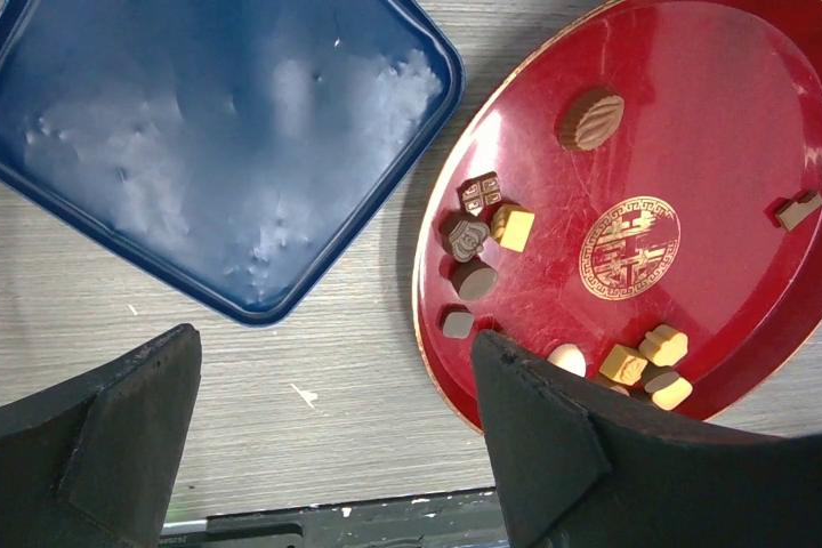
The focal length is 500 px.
How distant is the red plate @ (714, 65) from the illegible gold emblem @ (629, 248)?
=> 0.111m
Is it the illegible gold emblem @ (629, 248) or the blue lid that's closer to the camera?
=> The blue lid
Any idea how wide the illegible gold emblem @ (629, 248) is?
=> 0.071m
